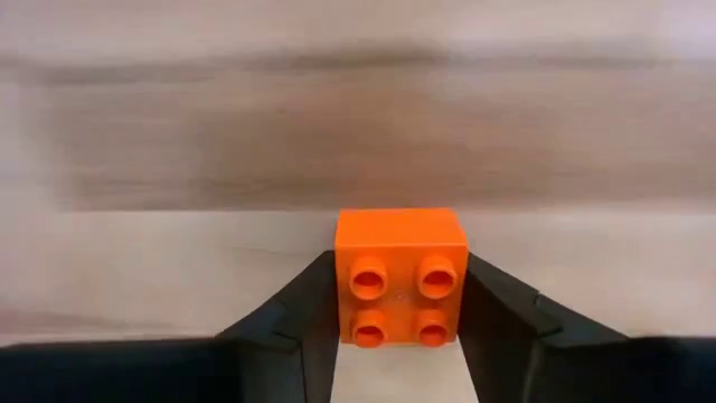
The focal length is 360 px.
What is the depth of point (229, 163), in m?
0.101
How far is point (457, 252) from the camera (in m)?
0.087
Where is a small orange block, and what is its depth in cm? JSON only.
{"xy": [401, 245], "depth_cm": 8.6}
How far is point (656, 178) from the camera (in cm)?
10.6
